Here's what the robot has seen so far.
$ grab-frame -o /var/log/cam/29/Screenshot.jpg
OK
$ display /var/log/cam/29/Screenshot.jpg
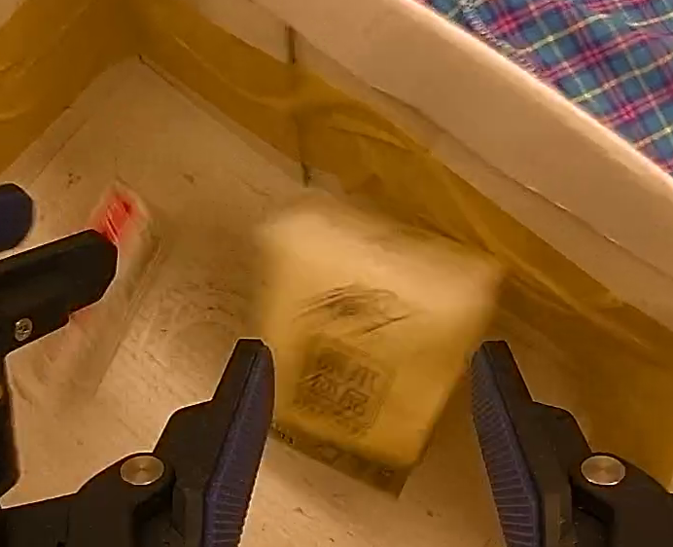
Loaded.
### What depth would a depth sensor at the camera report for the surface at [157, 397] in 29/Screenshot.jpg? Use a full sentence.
Relative to the camera, the surface at [157, 397] in 29/Screenshot.jpg sits at a depth of 0.199 meters.

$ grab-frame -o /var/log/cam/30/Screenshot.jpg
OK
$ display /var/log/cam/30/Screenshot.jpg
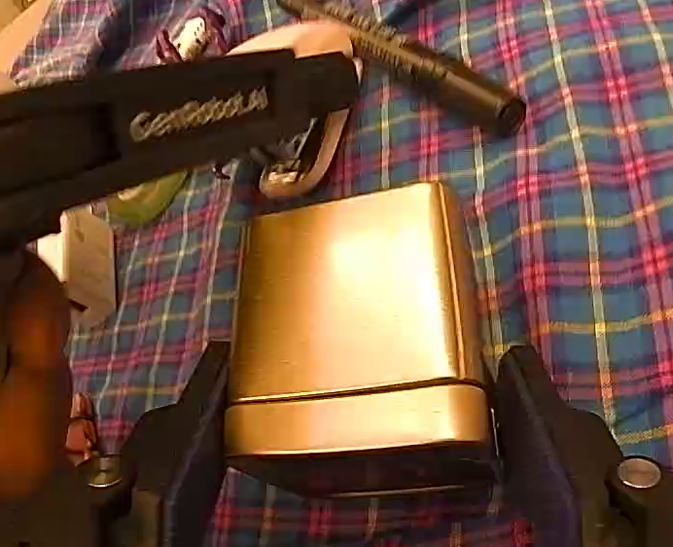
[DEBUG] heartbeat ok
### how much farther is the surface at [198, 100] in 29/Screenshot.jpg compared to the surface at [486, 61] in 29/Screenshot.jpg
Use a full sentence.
Behind the surface at [486, 61] in 29/Screenshot.jpg, at a greater camera distance, sits the surface at [198, 100] in 29/Screenshot.jpg, by 0.125 meters.

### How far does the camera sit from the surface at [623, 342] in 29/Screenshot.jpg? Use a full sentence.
By my estimate, the surface at [623, 342] in 29/Screenshot.jpg is 0.142 meters from the camera.

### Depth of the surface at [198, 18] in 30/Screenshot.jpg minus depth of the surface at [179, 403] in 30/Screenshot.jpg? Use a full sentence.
The depth gap between the surface at [179, 403] in 30/Screenshot.jpg and the farther surface at [198, 18] in 30/Screenshot.jpg is 0.206 meters.

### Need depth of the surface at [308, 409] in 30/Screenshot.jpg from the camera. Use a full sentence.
The surface at [308, 409] in 30/Screenshot.jpg has a depth from the camera of 0.100 meters.

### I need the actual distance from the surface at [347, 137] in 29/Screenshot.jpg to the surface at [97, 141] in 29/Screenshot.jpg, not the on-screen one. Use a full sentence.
Measured point to point, the surface at [347, 137] in 29/Screenshot.jpg and the surface at [97, 141] in 29/Screenshot.jpg are 0.117 meters apart.

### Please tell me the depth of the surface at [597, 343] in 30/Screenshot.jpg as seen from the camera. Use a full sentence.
Measured from the camera, the surface at [597, 343] in 30/Screenshot.jpg is 0.125 meters away.

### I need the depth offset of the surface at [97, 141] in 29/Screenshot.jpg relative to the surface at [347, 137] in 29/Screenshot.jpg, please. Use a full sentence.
Relative to the camera, the surface at [97, 141] in 29/Screenshot.jpg is deeper than the surface at [347, 137] in 29/Screenshot.jpg by 0.065 meters.

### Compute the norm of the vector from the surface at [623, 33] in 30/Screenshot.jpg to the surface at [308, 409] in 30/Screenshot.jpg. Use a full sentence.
The actual distance between the surface at [623, 33] in 30/Screenshot.jpg and the surface at [308, 409] in 30/Screenshot.jpg is close to 0.138 meters.

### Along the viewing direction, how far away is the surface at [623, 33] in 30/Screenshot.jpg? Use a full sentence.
Relative to the camera, the surface at [623, 33] in 30/Screenshot.jpg sits at a depth of 0.151 meters.

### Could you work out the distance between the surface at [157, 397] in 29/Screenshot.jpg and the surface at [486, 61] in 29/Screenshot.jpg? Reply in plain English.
Straight-line distance, the surface at [157, 397] in 29/Screenshot.jpg to the surface at [486, 61] in 29/Screenshot.jpg: 0.158 meters.

